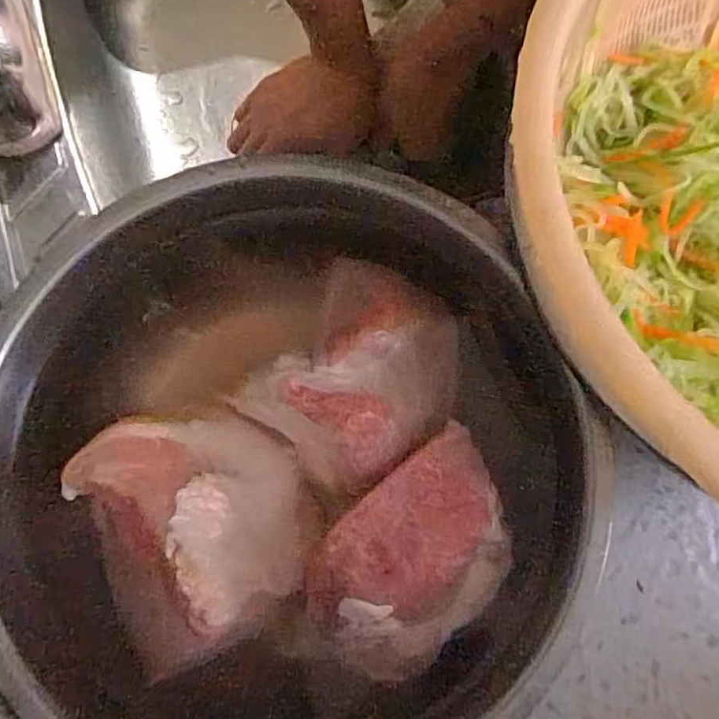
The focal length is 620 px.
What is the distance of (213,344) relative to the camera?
1.155 feet

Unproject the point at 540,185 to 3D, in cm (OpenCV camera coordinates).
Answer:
(7.3, -7.0, 24.8)

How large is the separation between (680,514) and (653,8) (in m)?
0.28

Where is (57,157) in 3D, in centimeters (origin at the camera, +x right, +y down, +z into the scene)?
(-21.5, -14.3, 44.2)

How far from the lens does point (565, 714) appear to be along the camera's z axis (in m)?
0.34

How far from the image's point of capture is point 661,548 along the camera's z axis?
353mm

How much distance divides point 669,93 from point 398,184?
0.536 feet

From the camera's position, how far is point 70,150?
1.469 feet

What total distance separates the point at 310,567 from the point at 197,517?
0.186ft

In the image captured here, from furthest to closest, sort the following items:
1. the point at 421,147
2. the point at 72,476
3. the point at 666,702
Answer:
the point at 421,147 > the point at 666,702 > the point at 72,476

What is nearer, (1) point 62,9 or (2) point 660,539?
(2) point 660,539

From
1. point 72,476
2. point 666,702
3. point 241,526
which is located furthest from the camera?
point 666,702

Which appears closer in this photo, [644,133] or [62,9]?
[644,133]

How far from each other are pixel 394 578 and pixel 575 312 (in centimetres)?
14.0

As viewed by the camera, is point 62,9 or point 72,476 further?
point 62,9

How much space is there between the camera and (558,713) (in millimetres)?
335

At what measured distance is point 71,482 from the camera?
27.3 centimetres

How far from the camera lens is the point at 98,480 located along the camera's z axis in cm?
26.8

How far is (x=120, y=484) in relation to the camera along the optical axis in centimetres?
27.0

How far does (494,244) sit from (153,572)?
0.22 metres

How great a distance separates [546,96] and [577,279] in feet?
0.26

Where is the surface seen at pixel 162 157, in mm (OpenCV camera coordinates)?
(-187, -192, 589)

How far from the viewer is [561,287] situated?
0.793 feet
